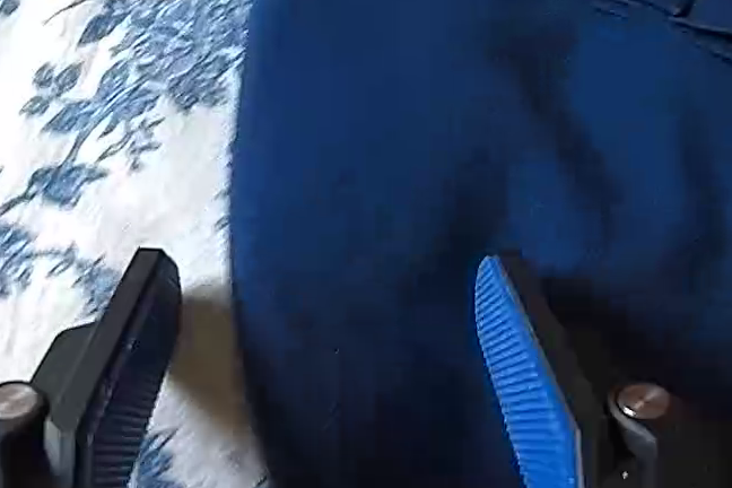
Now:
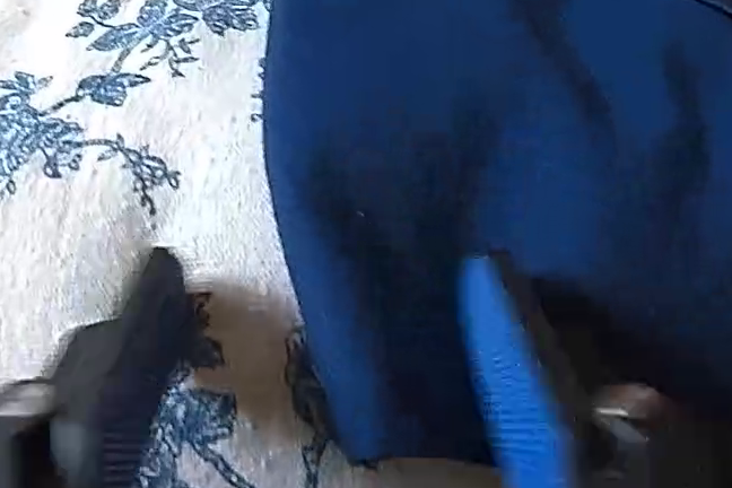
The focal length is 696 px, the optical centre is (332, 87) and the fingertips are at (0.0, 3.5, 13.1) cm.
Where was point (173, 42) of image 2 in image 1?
[134, 124]
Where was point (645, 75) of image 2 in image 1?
[656, 143]
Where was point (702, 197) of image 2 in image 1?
[715, 273]
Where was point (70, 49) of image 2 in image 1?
[23, 130]
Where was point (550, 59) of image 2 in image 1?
[551, 135]
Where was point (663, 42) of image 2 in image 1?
[672, 96]
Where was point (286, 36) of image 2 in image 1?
[257, 115]
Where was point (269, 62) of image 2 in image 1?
[238, 149]
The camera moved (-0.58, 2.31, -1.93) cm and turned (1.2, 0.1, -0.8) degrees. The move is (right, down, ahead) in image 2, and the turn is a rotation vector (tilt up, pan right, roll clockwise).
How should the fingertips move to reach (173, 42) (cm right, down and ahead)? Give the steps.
Same point in image 1: (134, 124)
Lens distortion: small
Corrected for the turn = (134, 124) rotated by (-1.2, -0.1, 0.8) degrees = (132, 136)
Parallax in y = 136 - 42 = 94 px
Pixels from centre = 136 - 87 = 49 px
Depth = (focal length · move down - pixels from centre · move ahead) / parallax = (696 · 2.31 - 49 · (-1.93)) / 94 = (1607.76 - (-94.57)) / 94 = 1702.33 / 94 = 18.1 cm
Right of the camera = (x - centre x) · depth / focal length = (173 - 332) · 18.1 / 696 = -4.1 cm
Down from the camera = (y - centre y) · depth / focal length = (42 - 87) · 18.1 / 696 = -1.2 cm
Offset = (right, down, depth) - fingertips = (-4.1, -1.2, 18.1) - (0.0, 3.5, 13.1) = (-4.1, -4.7, 5.0) cm
Would closing now pinch that exact spot? no
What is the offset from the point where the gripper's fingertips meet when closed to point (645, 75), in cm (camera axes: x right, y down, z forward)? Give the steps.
Same point in image 1: (656, 143)
Lens distortion: too large to triangulate
Depth by eye ≈ 16.5 cm
Right of the camera ≈ 8.0 cm
Down from the camera ≈ -0.3 cm
Offset = (right, down, depth) - fingertips = (8.0, -0.3, 16.5) - (0.0, 3.5, 13.1) = (8.0, -3.8, 3.4) cm
Would closing now pinch that exact spot? no
